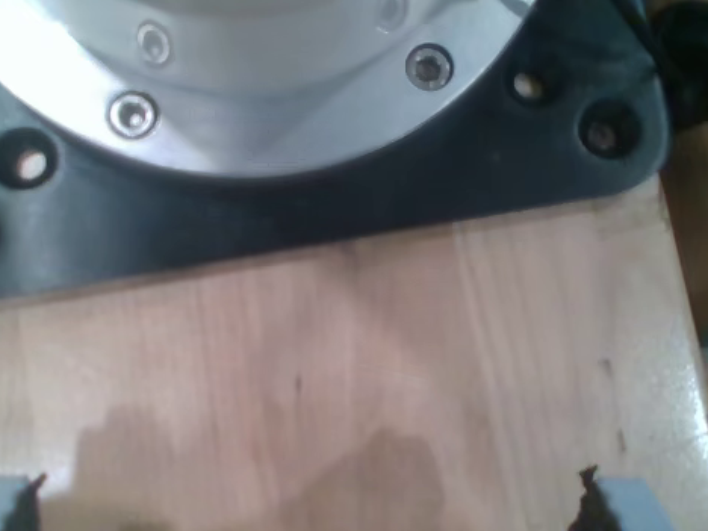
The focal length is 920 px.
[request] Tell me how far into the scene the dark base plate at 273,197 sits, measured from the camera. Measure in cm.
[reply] ~17.5 cm.
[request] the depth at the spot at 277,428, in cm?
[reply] ~17.6 cm.
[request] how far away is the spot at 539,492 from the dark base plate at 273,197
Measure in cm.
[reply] ~7.6 cm.
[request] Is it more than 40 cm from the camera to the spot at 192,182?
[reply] No.
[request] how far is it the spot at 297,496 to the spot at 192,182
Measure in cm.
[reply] ~6.3 cm.
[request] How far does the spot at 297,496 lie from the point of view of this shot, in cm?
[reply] ~17.5 cm.
